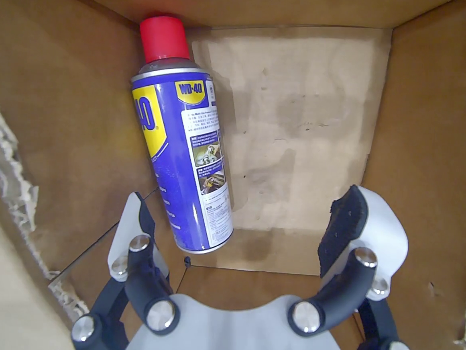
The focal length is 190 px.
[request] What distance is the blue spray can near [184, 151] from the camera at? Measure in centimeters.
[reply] Estimated at 14.3 centimeters.
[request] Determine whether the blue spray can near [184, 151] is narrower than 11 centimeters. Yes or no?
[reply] yes
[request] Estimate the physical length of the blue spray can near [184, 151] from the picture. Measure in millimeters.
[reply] Maybe 189 millimeters.
